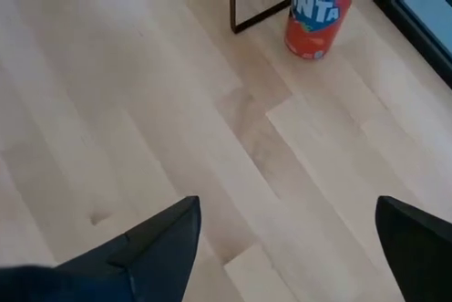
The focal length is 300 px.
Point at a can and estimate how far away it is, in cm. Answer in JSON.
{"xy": [316, 15], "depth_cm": 31.8}
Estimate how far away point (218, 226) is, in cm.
33.2
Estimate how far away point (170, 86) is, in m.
0.372
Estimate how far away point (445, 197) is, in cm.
36.4
